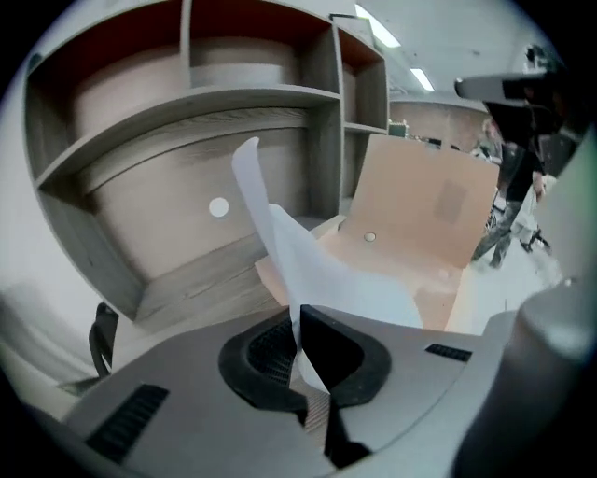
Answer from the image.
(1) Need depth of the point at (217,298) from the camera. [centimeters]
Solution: roughly 27 cm
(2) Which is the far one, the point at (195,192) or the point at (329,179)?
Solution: the point at (329,179)
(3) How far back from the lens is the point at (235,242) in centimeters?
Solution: roughly 42 cm
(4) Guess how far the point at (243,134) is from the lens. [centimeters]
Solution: roughly 29 cm
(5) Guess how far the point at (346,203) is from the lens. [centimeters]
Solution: roughly 52 cm
